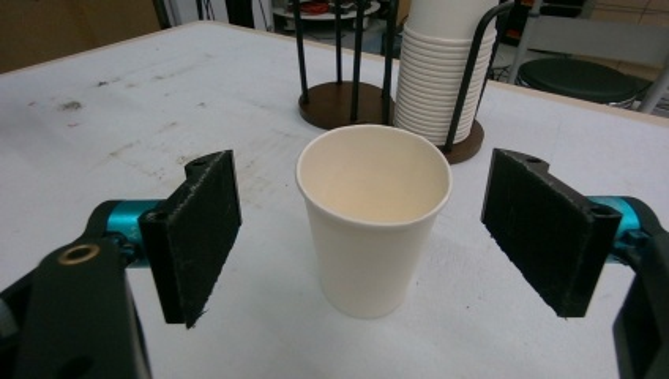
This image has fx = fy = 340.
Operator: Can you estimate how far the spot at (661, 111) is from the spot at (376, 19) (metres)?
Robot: 2.25 meters
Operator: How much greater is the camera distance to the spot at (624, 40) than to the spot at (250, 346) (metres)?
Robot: 1.34 meters
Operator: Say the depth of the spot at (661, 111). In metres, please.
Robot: 1.83 meters
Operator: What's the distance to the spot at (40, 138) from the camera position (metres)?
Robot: 0.35 meters
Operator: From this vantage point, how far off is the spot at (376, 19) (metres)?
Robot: 3.19 meters
